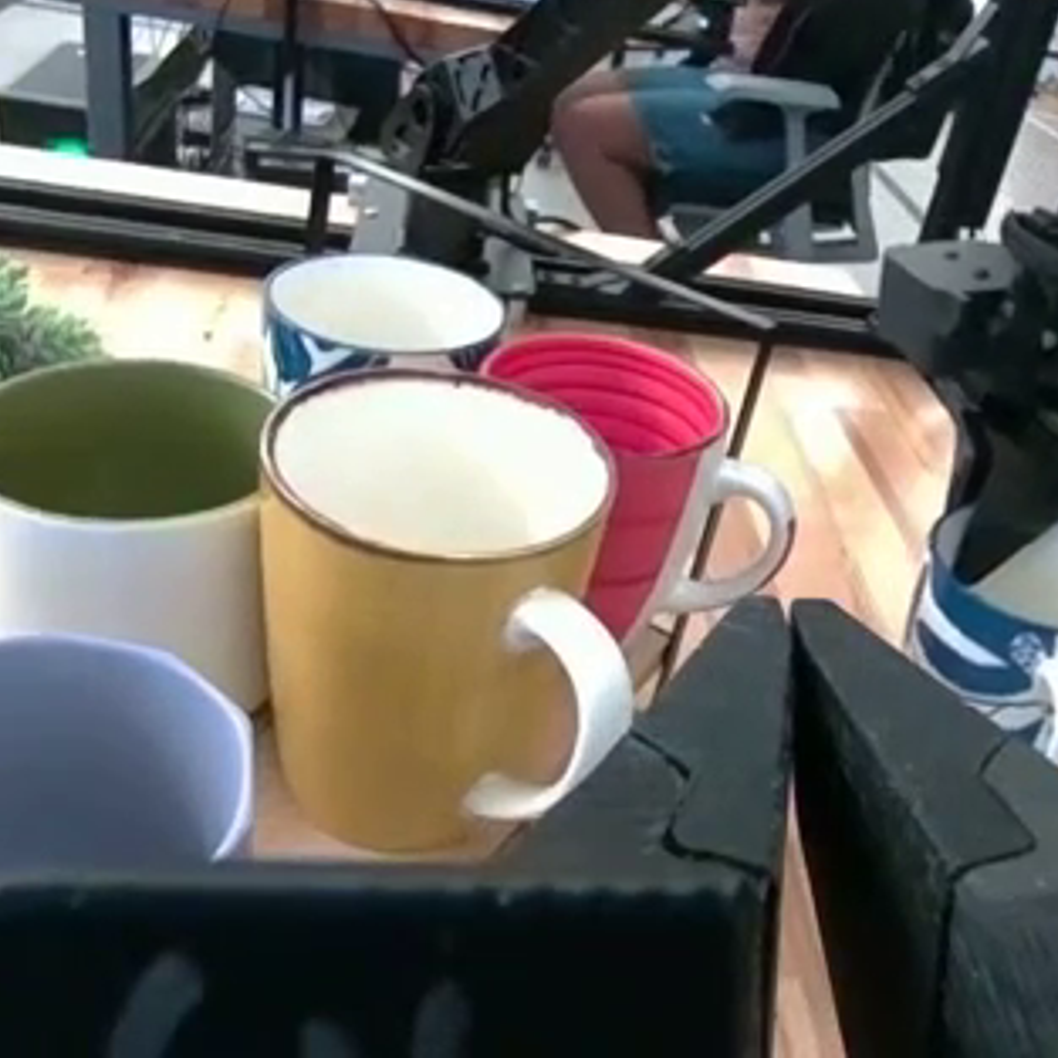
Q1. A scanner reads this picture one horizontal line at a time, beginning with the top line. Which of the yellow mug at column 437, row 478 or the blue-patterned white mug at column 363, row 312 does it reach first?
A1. the blue-patterned white mug

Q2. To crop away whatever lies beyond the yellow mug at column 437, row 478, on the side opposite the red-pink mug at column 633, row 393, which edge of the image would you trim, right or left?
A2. left

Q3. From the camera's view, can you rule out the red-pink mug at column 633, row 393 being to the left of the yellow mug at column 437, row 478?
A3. yes

